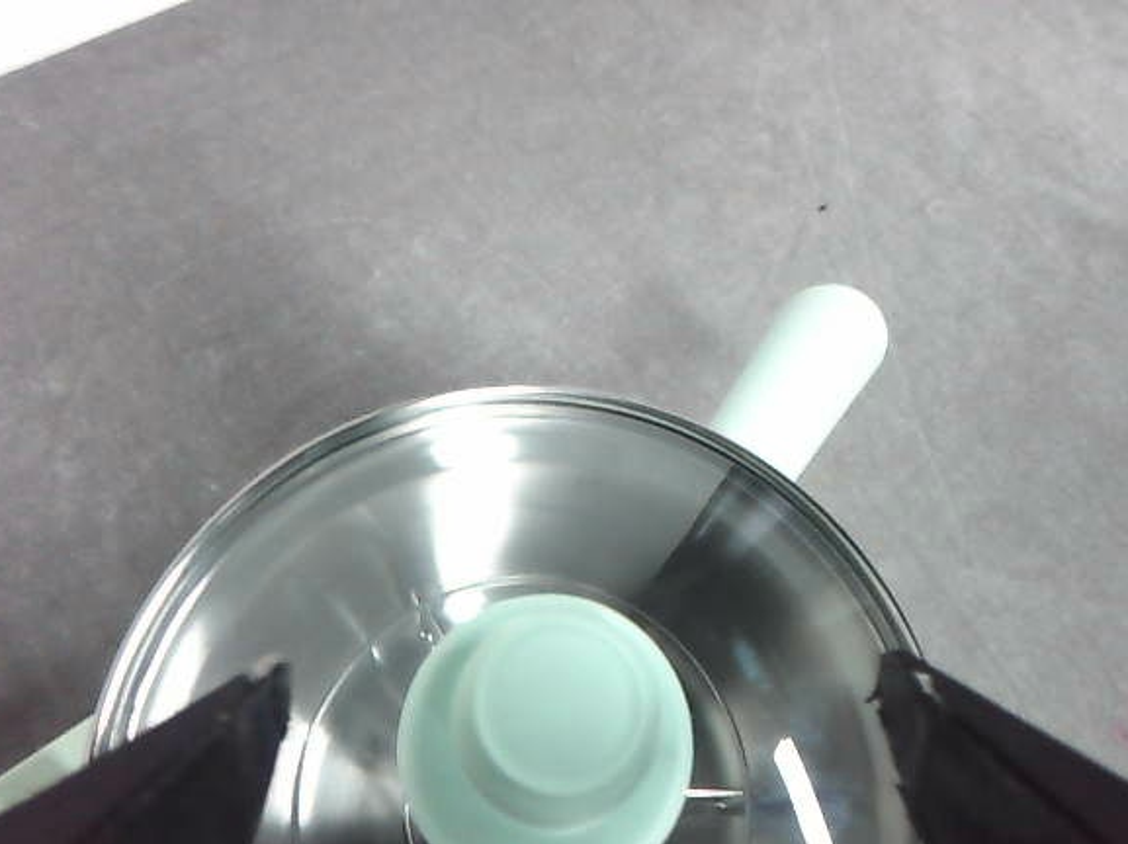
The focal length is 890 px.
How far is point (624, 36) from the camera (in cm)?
47.5
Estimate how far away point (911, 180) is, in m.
0.449
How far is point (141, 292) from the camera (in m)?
0.372
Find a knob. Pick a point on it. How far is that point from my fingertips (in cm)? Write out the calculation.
Where the fingertips would meet: pixel (592, 683), depth ≈ 12.3 cm
Knob: pixel (546, 743), depth ≈ 12.7 cm
Ahead = object depth − fingertip depth = 12.7 − 12.3 = 0.4 cm
Right of the fingertips ≈ -0.7 cm
Down from the fingertips ≈ 1.0 cm
Straight-line distance = √(ahead² + right² + down²) = √(0.4² + (-0.7)² + 1.0²) = 1.3 cm
